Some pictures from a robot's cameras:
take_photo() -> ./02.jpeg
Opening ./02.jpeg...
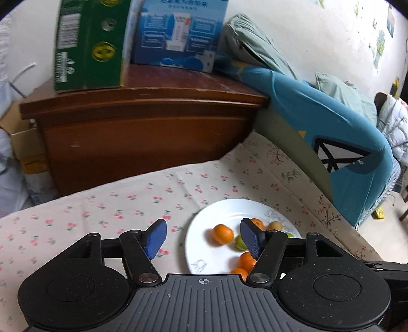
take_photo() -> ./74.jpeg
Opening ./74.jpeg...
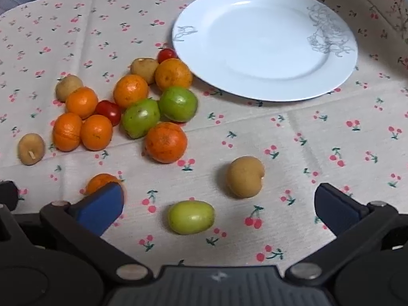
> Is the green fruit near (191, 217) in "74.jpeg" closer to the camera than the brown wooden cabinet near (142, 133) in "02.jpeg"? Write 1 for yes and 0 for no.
1
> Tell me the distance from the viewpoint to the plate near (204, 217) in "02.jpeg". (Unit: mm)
294
